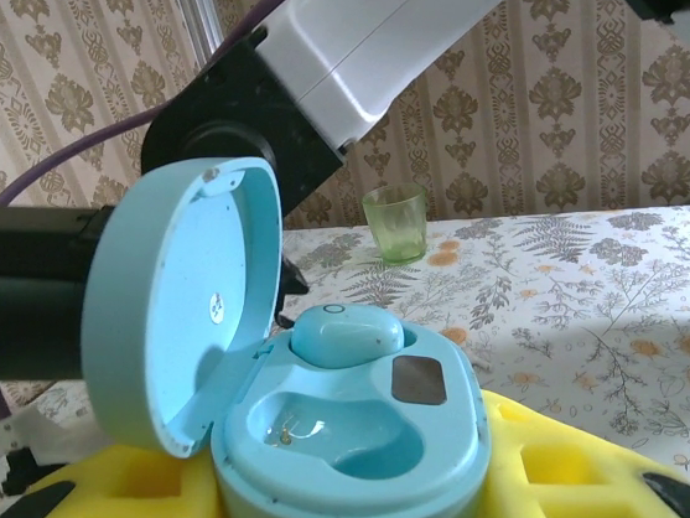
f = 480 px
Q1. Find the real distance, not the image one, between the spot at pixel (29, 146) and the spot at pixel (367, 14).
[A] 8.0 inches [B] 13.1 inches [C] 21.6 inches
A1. C

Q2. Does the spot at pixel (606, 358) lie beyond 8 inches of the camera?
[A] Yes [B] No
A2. A

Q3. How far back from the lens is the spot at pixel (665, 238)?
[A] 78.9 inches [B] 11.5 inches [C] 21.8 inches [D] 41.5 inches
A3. C

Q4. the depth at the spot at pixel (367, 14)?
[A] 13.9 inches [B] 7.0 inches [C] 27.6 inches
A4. B

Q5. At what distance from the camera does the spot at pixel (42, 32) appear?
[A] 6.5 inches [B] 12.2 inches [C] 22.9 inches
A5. C

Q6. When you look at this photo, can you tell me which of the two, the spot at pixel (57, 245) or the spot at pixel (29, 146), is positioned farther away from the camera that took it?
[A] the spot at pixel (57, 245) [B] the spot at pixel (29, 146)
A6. B

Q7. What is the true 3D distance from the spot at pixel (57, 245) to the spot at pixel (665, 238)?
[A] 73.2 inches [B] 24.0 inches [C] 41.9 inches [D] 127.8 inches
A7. B

